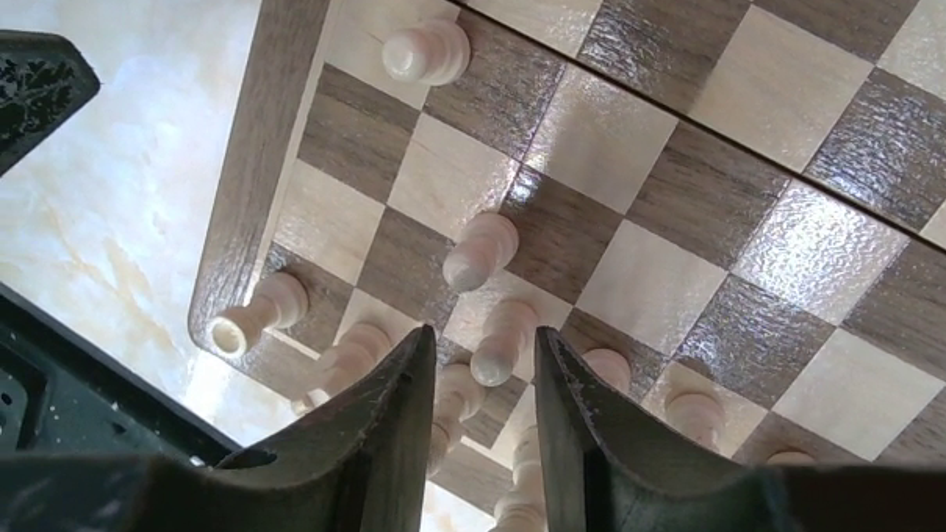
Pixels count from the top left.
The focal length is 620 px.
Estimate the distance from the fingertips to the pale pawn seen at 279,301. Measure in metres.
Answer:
0.075 m
